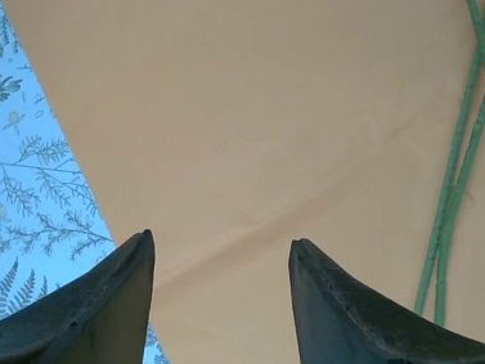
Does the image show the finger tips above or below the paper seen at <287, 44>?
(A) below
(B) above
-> A
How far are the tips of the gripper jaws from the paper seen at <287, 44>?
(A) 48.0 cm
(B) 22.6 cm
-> B
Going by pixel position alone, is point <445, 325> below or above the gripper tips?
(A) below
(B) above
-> A
